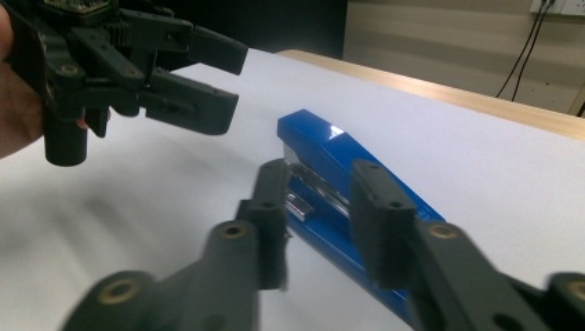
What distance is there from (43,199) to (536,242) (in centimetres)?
33.8

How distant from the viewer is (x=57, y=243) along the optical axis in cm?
19.3

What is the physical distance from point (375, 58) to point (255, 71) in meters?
1.203

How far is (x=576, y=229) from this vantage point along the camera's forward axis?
0.581 ft

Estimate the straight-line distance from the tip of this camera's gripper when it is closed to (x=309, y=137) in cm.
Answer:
6.6

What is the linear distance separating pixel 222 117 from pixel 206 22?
75.1 centimetres

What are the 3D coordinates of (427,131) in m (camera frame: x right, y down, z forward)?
(0.125, -0.031, 0.276)

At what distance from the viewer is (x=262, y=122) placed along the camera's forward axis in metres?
0.310

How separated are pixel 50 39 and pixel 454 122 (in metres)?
0.306

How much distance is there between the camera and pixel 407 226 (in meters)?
0.069

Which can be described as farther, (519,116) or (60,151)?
(519,116)

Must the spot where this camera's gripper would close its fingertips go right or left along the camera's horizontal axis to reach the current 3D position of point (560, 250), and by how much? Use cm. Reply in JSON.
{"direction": "right", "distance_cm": 14.1}

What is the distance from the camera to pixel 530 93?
1126 mm

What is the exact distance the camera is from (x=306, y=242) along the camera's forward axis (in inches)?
7.15

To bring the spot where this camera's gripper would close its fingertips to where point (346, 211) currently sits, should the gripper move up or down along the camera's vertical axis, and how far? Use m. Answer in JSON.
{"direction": "down", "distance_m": 0.020}

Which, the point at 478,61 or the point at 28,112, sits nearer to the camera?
the point at 28,112

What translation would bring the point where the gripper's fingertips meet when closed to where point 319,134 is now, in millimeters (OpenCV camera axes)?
(7, -24, 62)

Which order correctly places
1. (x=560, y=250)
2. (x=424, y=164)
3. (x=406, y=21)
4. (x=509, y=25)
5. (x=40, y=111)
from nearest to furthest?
1. (x=560, y=250)
2. (x=40, y=111)
3. (x=424, y=164)
4. (x=509, y=25)
5. (x=406, y=21)

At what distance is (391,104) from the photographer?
32.8cm

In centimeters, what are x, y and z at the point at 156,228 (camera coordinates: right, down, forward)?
(-9.0, 4.2, 19.9)

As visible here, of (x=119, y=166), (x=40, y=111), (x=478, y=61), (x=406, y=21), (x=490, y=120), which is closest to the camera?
(x=40, y=111)

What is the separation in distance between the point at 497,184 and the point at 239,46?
21.1 cm

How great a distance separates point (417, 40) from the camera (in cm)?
130.8

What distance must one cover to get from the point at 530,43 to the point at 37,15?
1.384m

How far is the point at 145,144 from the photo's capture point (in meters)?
0.288

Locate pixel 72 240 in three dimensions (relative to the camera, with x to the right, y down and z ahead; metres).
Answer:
(-0.143, 0.050, 0.194)

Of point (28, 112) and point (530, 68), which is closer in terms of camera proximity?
point (28, 112)
